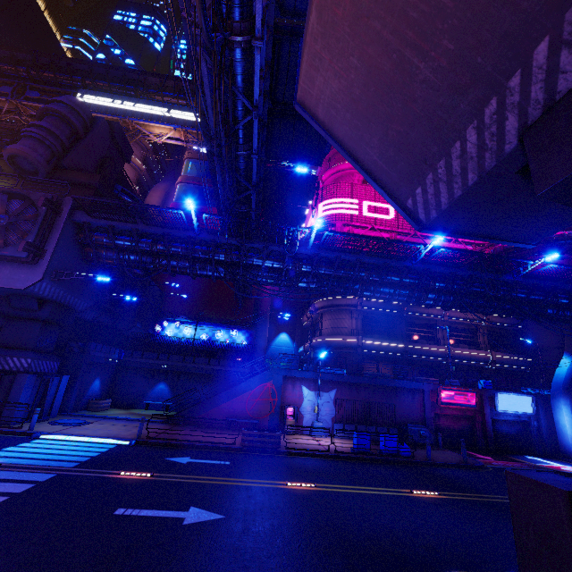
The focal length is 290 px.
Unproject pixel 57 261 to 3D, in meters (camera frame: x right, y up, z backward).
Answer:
(-13.90, 1.50, -17.41)

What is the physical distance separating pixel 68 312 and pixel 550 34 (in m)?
25.3

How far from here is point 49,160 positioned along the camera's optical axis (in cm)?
2227

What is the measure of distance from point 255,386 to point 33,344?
48.3 feet

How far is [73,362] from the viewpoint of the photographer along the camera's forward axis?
851 inches

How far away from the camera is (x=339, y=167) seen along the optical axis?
1508 inches

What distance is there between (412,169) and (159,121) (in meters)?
49.2

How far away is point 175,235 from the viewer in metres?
18.9

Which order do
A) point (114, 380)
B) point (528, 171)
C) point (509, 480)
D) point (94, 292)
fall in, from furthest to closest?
point (114, 380), point (94, 292), point (528, 171), point (509, 480)

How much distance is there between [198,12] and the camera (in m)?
6.53

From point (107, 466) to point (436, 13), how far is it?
1619 centimetres

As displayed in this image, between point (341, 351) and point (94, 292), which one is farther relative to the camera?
point (341, 351)

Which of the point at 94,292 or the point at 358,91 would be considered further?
the point at 94,292

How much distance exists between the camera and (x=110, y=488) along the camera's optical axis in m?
9.19

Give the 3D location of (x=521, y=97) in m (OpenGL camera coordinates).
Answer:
(3.47, 2.78, -4.22)

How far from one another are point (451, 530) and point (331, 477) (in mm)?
5090

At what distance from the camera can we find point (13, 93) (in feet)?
140

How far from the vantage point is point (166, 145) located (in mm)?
61875

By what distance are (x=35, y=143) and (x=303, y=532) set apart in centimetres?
2927

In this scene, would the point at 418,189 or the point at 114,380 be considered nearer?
the point at 418,189

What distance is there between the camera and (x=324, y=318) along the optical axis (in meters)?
33.7

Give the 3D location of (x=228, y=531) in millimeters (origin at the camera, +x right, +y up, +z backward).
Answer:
(-1464, -6233, -7266)

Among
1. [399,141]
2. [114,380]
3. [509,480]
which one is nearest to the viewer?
[509,480]
